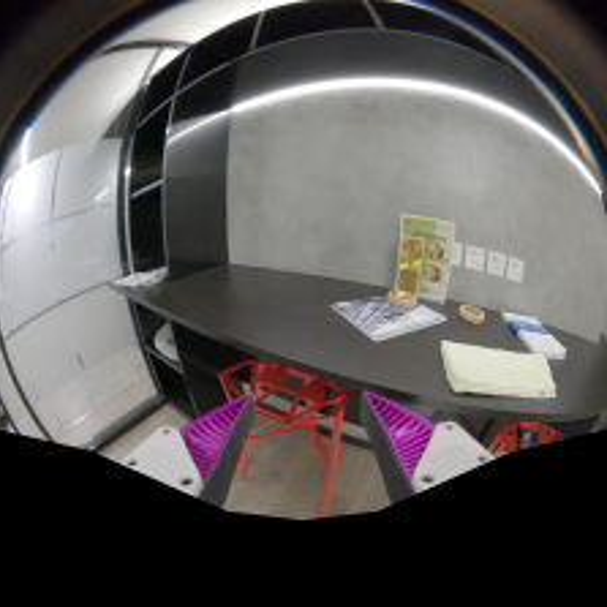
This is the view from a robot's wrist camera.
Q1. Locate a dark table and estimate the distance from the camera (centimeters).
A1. x=270, y=295, 83.3 cm

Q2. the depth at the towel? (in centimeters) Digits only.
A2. 37.7

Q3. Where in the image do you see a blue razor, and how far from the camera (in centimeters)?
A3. Can't see any blue razor.

